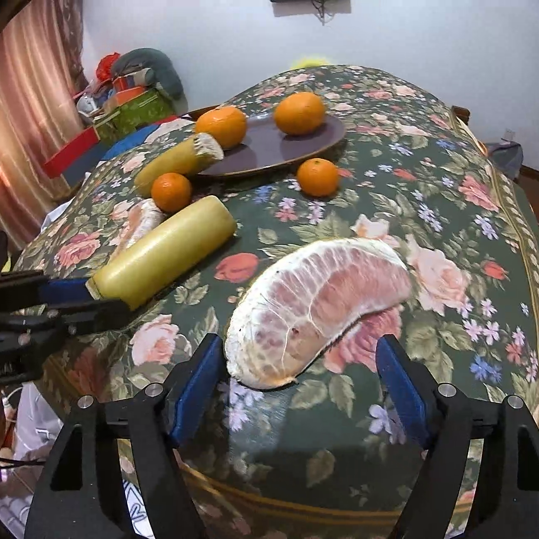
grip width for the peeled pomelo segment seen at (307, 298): 0.05 metres.
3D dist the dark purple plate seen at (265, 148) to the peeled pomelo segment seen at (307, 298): 0.23 metres.
